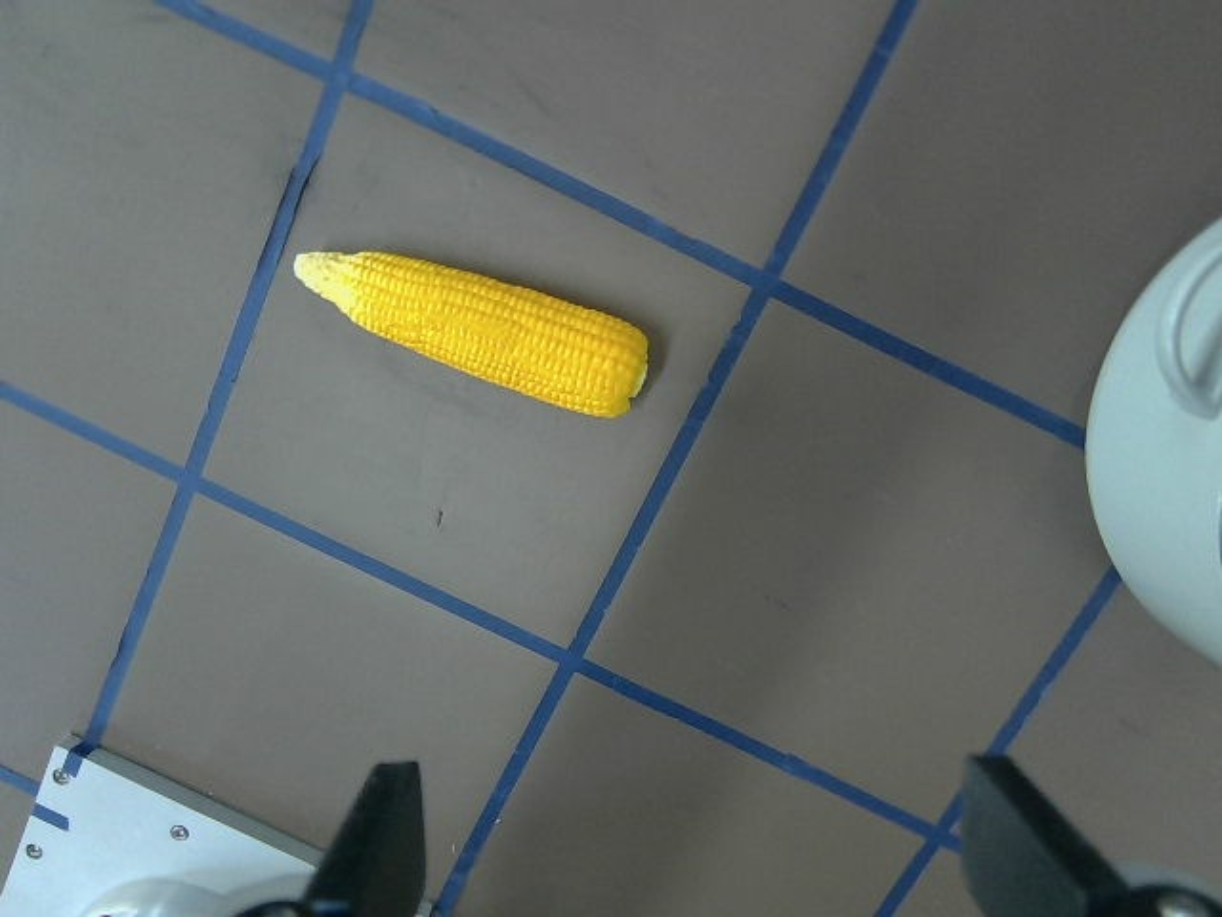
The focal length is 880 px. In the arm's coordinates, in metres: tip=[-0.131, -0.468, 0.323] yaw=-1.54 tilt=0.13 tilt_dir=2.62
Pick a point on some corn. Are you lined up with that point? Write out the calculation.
Corn: at (566, 354)
Spot straight below the gripper: (680, 437)
Offset right in the picture ≈ -0.056 m
Offset up in the picture ≈ 0.049 m
Picture right, in the arm's axes = (cos(yaw), sin(yaw)) = (cos(-1.54), sin(-1.54)) = (0.031, -1.000)
Picture up, in the arm's axes = (-sin(yaw), cos(yaw)) = (1.000, 0.031)
Move = offset right × picture right + offset up × picture up = -0.056 × (0.031, -1.000) + 0.049 × (1.000, 0.031) = (0.047, 0.058) m
Goal = tip + move = (-0.131, -0.468) + (0.047, 0.058) = (-0.084, -0.410) m
Distance to move = √(0.047² + 0.058²) = 0.075 m
Lined up (within 0.02 m)? 0.075 ≥ 0.02, so no
